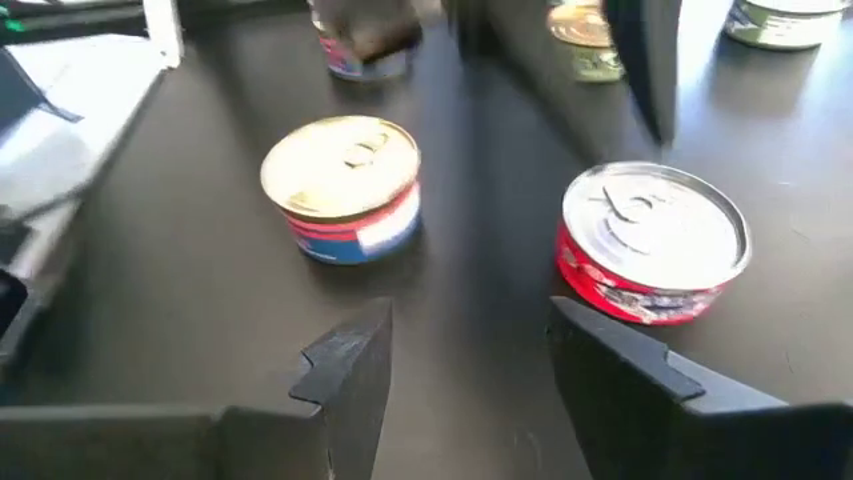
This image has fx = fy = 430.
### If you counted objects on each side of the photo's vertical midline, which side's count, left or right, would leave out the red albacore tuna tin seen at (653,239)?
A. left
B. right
A.

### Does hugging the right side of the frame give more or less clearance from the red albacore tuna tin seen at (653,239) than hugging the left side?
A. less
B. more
A.

